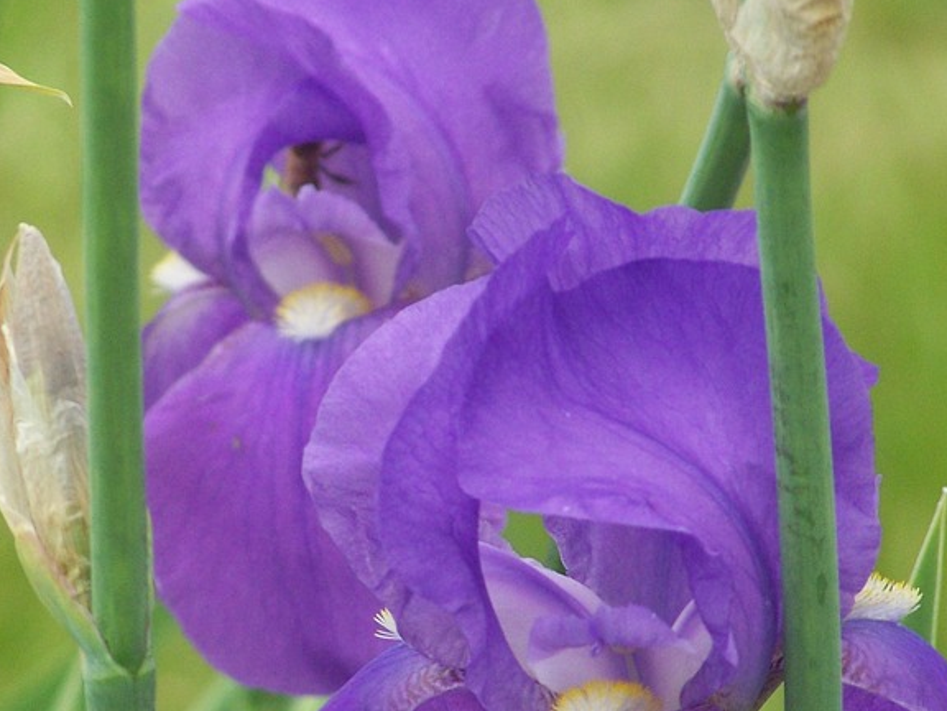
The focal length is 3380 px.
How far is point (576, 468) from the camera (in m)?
0.392
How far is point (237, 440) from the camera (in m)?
0.496
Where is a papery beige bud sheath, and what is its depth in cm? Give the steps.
Pixel: (40, 418)
Edges: (27, 224), (56, 604)
Size in pixels = sqrt((56 - 27)**2 + (604 - 224)**2) = 381 px
Actual size ~ 4.4 cm
Depth = focal length * actual size / size in pixels = 3380 * 4.4 / 381 = 39.0 cm
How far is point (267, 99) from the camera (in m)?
0.509
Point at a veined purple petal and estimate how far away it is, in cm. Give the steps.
Pixel: (352, 78)
Edges: (142, 158), (538, 13)
Size in pixels = sqrt((538 - 142)**2 + (158 - 13)**2) = 422 px
Actual size ~ 6.0 cm
Depth = focal length * actual size / size in pixels = 3380 * 6.0 / 422 = 48.1 cm
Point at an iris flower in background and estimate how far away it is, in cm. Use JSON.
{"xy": [313, 219], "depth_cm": 51.2}
